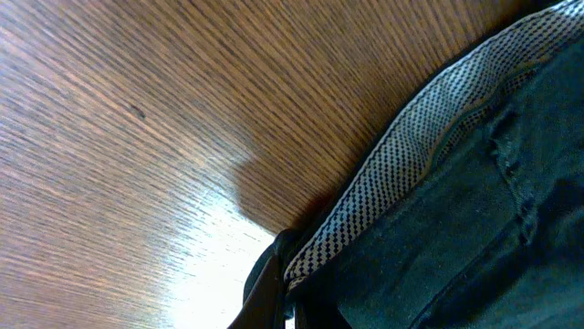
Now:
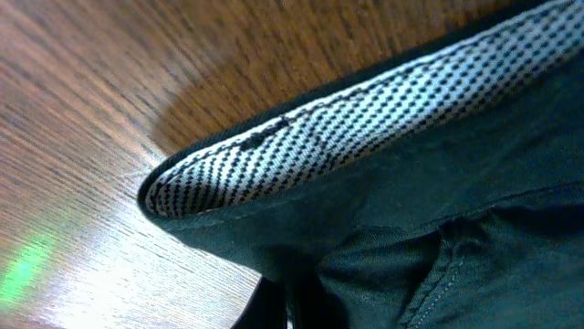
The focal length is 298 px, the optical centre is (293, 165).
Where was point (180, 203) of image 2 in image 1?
moved
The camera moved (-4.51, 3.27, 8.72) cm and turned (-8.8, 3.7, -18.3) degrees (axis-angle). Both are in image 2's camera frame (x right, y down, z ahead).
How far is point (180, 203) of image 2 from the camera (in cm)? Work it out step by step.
Same point in image 1: it moved, so can't triangulate
Depth by eye: about 6.8 cm
